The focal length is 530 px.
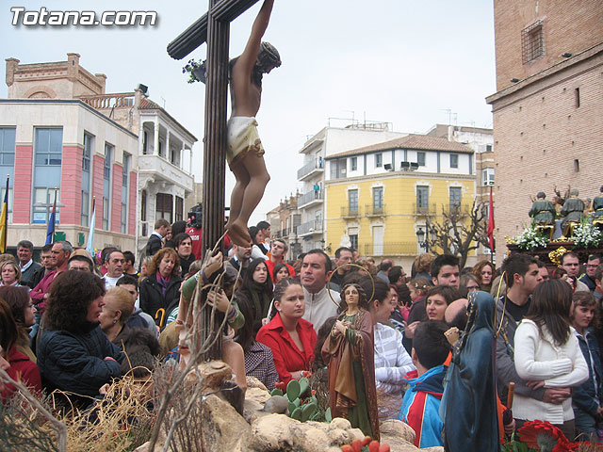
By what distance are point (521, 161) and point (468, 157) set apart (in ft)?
84.0

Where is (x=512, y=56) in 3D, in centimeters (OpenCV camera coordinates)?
(841, -675, 2128)

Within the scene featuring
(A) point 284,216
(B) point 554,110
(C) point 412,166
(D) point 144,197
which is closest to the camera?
(B) point 554,110

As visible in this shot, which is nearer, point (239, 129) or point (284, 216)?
point (239, 129)

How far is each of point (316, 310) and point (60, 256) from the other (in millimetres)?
2982

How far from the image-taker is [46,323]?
3320 mm

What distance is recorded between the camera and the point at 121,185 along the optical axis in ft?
89.8

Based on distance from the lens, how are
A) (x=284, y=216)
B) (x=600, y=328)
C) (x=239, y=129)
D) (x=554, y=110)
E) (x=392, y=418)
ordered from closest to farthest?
(x=239, y=129) < (x=392, y=418) < (x=600, y=328) < (x=554, y=110) < (x=284, y=216)

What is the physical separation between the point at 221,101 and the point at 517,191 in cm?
1988

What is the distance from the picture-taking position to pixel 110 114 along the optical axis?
29.0 metres

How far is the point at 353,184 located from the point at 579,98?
1130 inches

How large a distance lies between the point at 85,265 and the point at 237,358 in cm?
281

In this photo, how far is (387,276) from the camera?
8.67 metres

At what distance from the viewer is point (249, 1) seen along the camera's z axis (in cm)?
294

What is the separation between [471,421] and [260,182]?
1787mm

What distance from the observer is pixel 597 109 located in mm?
17422

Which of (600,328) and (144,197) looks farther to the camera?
(144,197)

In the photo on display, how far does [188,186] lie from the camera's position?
34.1 metres

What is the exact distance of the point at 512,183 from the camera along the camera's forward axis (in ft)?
69.3

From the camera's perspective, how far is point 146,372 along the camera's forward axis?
3.60 metres

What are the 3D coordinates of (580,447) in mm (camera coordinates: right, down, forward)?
(1835, 1458, 3502)

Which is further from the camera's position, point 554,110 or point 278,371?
point 554,110

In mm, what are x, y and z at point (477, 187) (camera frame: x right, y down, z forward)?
(15090, -3277, 45781)
